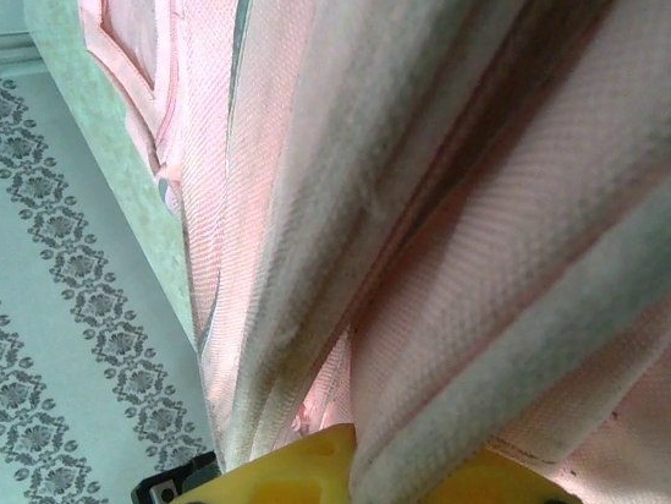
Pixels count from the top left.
depth at the spot at pixel (86, 327):
65.1 cm
the spot at pixel (59, 404) camera depth:
61.3 cm
the spot at pixel (38, 415) distance to camera:
60.0 cm
